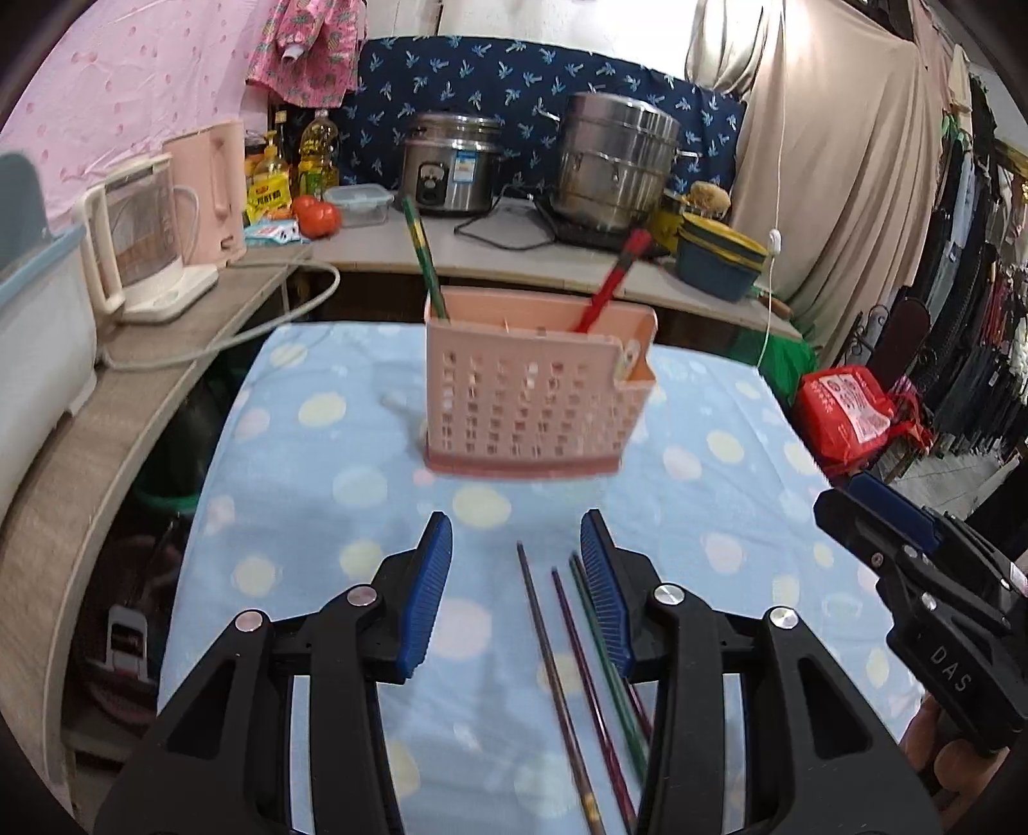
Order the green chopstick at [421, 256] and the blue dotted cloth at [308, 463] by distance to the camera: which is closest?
The green chopstick is nearer the lens.

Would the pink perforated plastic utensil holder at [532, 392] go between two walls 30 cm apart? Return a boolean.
True

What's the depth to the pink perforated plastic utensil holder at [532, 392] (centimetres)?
About 29.1 cm.

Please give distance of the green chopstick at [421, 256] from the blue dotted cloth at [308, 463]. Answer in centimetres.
I'd say 20.8 cm.

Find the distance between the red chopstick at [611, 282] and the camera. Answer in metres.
Its depth is about 0.297 m.

